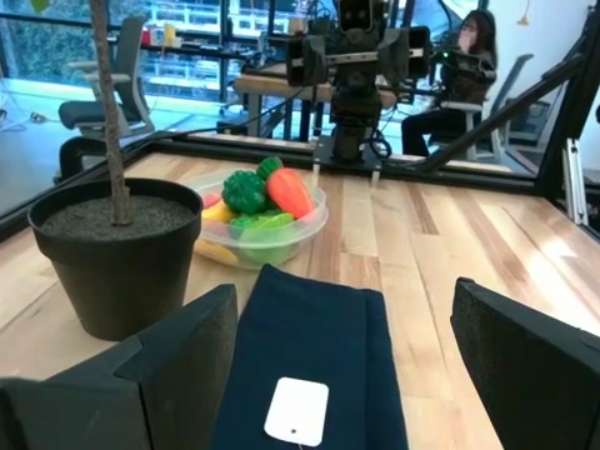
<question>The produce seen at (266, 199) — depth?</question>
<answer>455 millimeters</answer>
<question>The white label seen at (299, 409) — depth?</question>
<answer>259 millimeters</answer>
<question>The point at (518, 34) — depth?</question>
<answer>4199 millimeters</answer>
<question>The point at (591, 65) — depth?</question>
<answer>631 millimeters</answer>
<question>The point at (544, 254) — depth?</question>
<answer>515 millimeters</answer>
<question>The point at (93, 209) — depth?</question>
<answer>330 millimeters</answer>
